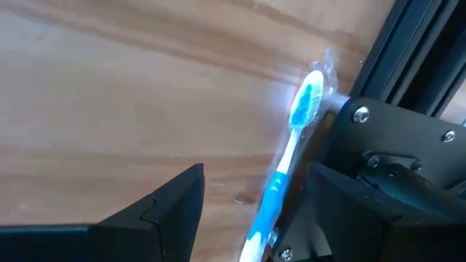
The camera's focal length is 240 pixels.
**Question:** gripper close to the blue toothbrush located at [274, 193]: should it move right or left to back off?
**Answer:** left

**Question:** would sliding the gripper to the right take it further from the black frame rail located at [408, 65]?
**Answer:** no

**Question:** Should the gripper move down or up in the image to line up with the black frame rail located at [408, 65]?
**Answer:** up

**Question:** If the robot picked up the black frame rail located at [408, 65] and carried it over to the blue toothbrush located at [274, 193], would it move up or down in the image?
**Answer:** down

